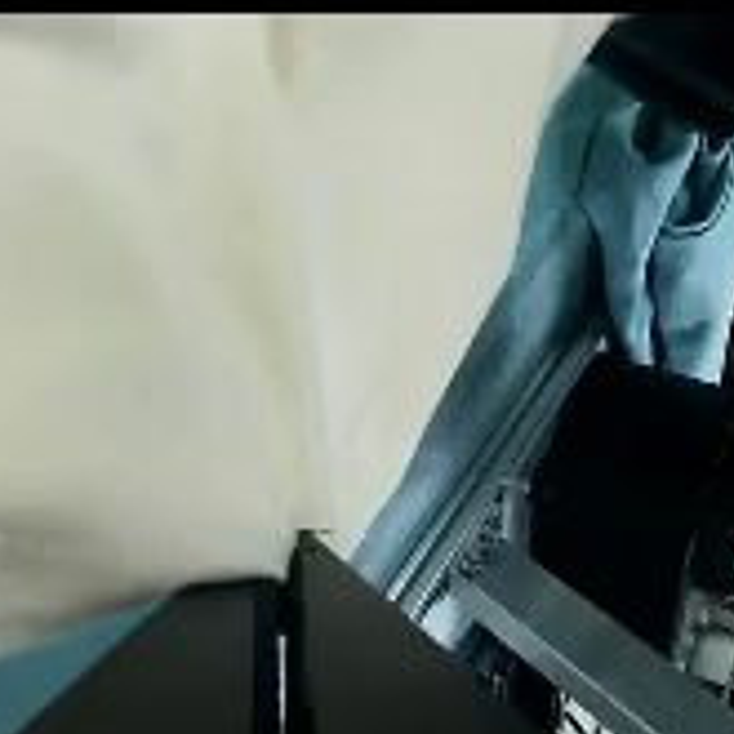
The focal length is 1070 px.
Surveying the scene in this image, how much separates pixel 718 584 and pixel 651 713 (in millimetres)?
87

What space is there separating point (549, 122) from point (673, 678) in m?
0.21

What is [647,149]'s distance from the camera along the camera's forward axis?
44.7 cm

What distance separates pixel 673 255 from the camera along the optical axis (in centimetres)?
49.0

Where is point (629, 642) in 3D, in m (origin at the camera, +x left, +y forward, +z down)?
(-0.100, 0.412, 0.106)

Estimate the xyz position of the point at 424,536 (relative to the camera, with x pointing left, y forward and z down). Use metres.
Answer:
(-0.022, 0.417, 0.066)

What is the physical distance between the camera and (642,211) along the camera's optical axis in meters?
0.45

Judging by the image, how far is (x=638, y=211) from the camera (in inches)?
17.84

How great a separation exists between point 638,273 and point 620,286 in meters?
0.01

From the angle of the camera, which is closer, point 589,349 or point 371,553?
point 371,553

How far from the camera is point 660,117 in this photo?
0.45 metres

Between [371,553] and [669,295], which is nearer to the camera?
[371,553]

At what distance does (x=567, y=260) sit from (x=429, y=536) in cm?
14.1

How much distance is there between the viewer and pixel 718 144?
468mm

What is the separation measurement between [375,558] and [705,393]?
7.47 inches

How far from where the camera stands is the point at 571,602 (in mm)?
431

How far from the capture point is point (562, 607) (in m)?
0.43

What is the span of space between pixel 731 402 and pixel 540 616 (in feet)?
0.45

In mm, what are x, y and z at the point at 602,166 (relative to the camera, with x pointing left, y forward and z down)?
(-98, 455, -83)

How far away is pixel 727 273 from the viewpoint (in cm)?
54.1
